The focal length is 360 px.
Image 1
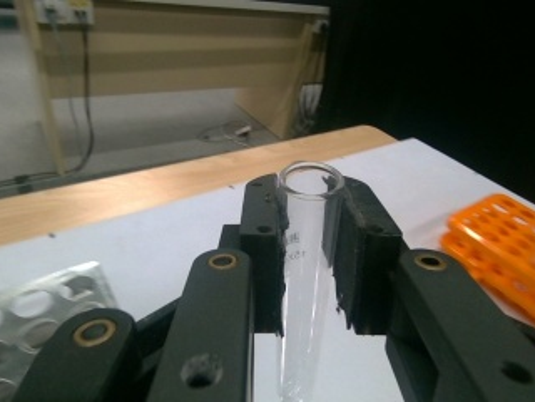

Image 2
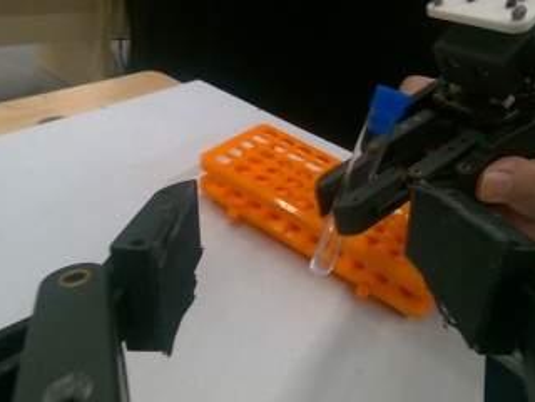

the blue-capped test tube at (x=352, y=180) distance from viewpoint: 0.19 m
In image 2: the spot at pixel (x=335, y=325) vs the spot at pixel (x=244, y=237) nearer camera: the spot at pixel (x=335, y=325)
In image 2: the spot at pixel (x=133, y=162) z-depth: 0.39 m
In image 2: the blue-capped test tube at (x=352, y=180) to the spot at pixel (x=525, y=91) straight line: 0.10 m
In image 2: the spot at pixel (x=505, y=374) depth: 0.29 m
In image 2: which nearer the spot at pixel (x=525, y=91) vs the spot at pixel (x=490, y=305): the spot at pixel (x=490, y=305)
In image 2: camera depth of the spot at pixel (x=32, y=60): 1.99 m
